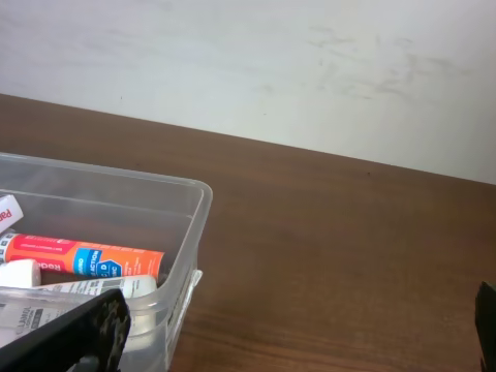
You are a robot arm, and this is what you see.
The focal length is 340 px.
the container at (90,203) z-depth	11.2 inches
end effector lateral offset to the container	Left: 6.7 inches
